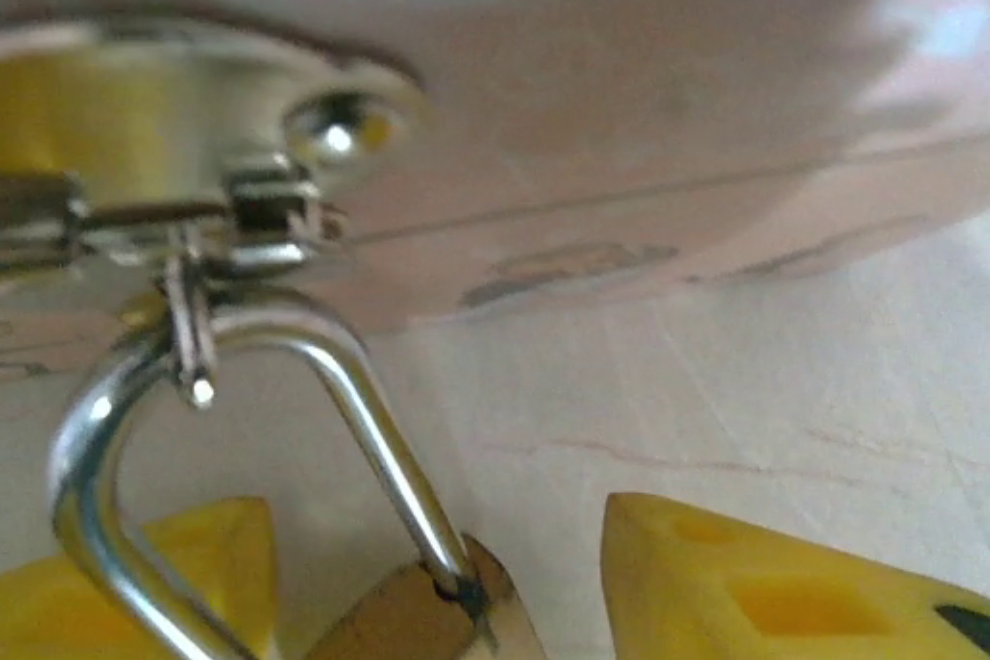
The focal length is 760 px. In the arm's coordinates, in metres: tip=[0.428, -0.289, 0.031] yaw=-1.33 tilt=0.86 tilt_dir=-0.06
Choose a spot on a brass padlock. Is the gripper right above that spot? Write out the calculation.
Brass padlock: pixel (412, 655)
Spot straight below the gripper: (435, 536)
Error right in the picture ≈ -0.007 m
Error up in the picture ≈ -0.012 m
Picture right, in the arm's axes = (cos(yaw), sin(yaw)) = (cos(-1.33), sin(-1.33)) = (0.238, -0.971)
Picture up, in the arm's axes = (-sin(yaw), cos(yaw)) = (0.971, 0.238)
Move = error right × picture right + error up × picture up = -0.007 × (0.238, -0.971) + (-0.012) × (0.971, 0.238) = (-0.013, 0.004) m
New position = tip + move = (0.428, -0.289) + (-0.013, 0.004) = (0.415, -0.285) m
Length of the move = √((-0.013)² + 0.004²) = 0.014 m
Lined up (within 0.02 m)? 0.014 < 0.02, so yes
